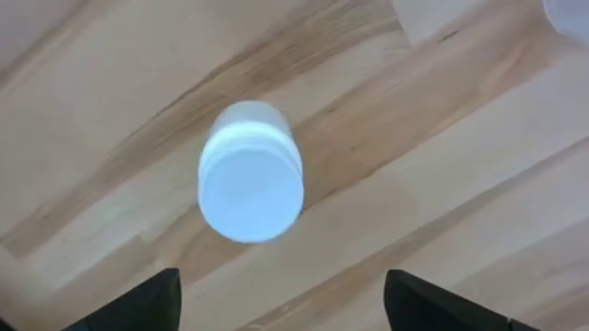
How far must the fingertips go to be at the pill bottle near (251, 189) in inches? Just the number.
1.5
